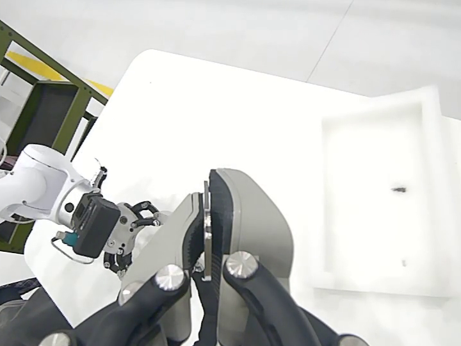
Find the true width of the white foam tray. Answer in centimetres. Tell me briefly.
Looks like 16.6 centimeters.
Whats the length of the white foam tray
Answer in centimetres. Tell me briefly.
around 25.2 centimeters
